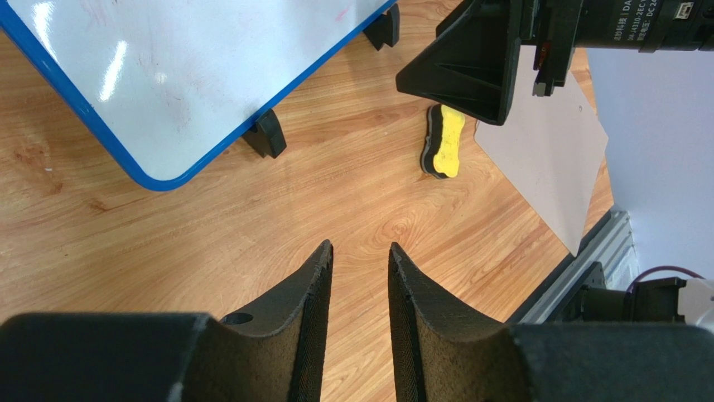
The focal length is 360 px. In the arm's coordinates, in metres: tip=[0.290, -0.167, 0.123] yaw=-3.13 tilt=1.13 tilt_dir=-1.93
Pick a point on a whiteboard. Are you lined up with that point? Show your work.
Whiteboard: at (169, 70)
Going straight down, the gripper lands at: (254, 250)
Offset right in the image ≈ -0.065 m
Offset up in the image ≈ 0.087 m
Image right, in the arm's axes = (cos(yaw), sin(yaw)) = (cos(-3.13), sin(-3.13)) = (-1.000, -0.012)
Image up, in the arm's axes = (-sin(yaw), cos(yaw)) = (0.012, -1.000)
Move = offset right * image right + offset up * image up = -0.065 * (-1.000, -0.012) + 0.087 * (0.012, -1.000) = (0.066, -0.086) m
New position = tip + move = (0.290, -0.167) + (0.066, -0.086) = (0.356, -0.253) m
Length of the move = sqrt(0.066^2 + (-0.086)^2) = 0.108 m
Lined up (within 0.02 m)? 0.108 >= 0.02, so no
